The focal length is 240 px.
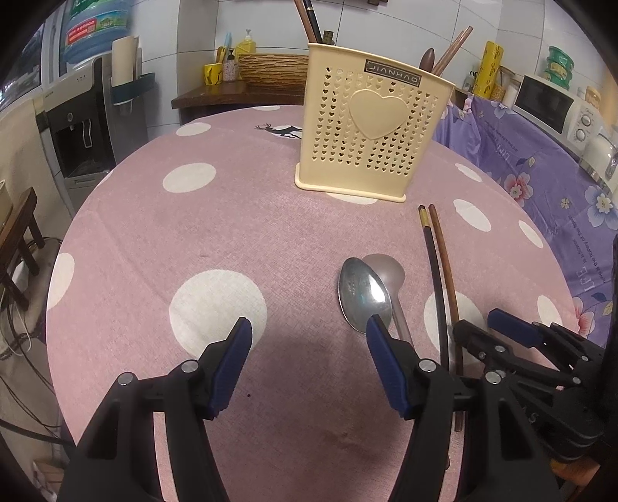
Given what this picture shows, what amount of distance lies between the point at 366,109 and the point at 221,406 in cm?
23.2

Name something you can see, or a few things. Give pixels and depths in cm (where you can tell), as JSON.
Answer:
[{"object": "wooden shelf", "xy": [240, 93], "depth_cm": 61.9}, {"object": "water dispenser", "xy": [85, 120]}, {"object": "pink dotted table", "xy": [193, 239], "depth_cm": 18.5}, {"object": "brown chopstick", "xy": [448, 278], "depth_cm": 18.8}, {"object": "cream perforated utensil holder", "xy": [369, 128], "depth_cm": 19.3}, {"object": "purple floral cloth", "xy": [541, 166]}]

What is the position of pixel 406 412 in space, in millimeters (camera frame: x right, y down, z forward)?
(32, 50, 61)

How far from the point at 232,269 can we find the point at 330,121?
6.20 inches

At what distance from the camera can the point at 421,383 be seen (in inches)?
2.70

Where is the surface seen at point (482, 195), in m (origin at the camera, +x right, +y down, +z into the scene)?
(0.315, -0.116, 0.337)

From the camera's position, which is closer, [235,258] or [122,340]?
[122,340]

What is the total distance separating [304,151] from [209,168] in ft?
0.420

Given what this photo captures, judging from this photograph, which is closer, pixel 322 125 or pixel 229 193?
pixel 322 125

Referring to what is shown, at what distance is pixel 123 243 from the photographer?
0.171m

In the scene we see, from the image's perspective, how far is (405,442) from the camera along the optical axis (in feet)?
0.338

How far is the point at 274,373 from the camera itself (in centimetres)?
12.7

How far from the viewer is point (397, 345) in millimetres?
89

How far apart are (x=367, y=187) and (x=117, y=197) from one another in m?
0.304

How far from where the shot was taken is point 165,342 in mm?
126

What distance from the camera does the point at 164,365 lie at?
0.117 metres

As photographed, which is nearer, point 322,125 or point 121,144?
point 322,125

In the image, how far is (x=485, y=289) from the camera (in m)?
0.191
